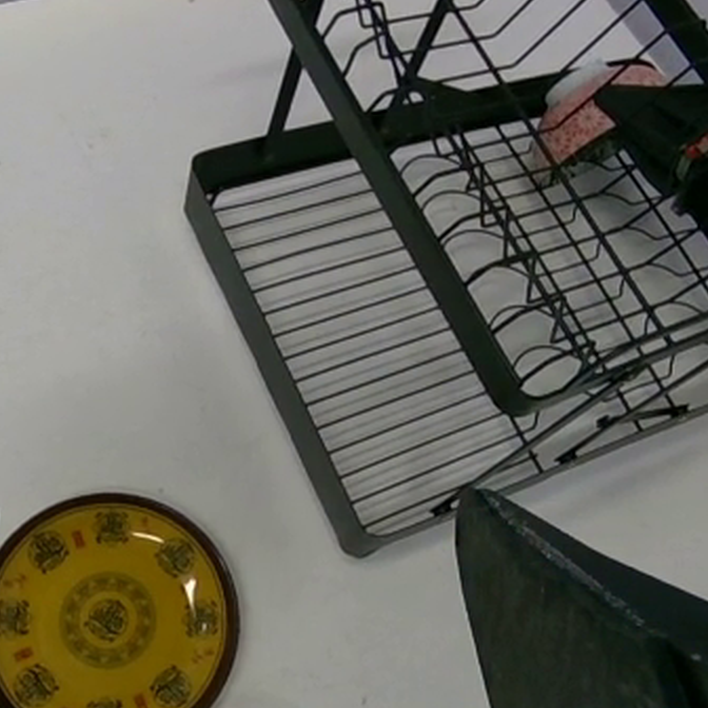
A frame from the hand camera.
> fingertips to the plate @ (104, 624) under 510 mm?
Yes.
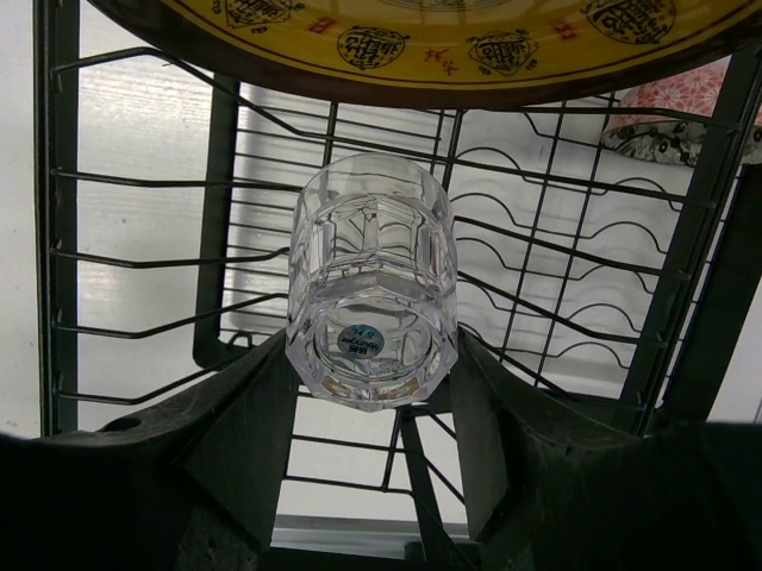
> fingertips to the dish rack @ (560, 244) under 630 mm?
Yes.
